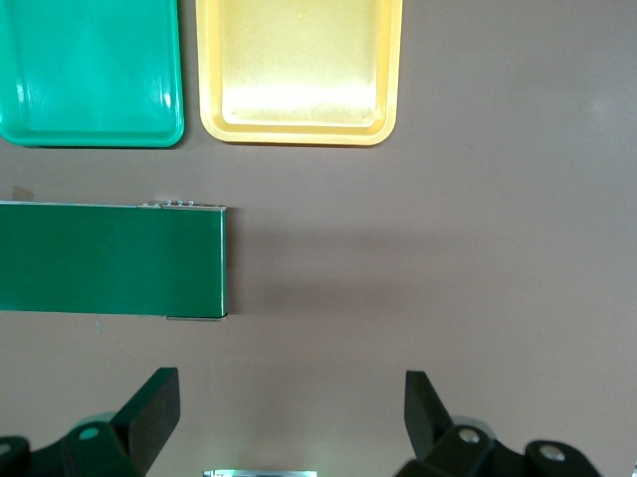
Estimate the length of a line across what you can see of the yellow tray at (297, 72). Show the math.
Actual size ≈ 26.4 cm
Edges: (199, 72), (397, 72)
Size in pixels = 397 − 199 = 198 px
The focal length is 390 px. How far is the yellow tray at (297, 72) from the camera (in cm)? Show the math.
Depth = focal length × actual size ÷ size in pixels = 390 × 26.4 ÷ 198 = 52.0 cm
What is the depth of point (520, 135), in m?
0.555
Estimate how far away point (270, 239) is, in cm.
57.8
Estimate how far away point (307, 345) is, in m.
0.614
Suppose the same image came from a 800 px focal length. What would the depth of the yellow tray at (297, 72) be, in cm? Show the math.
Depth = focal length × actual size ÷ size in pixels = 800 × 26.4 ÷ 198 = 106.7 cm
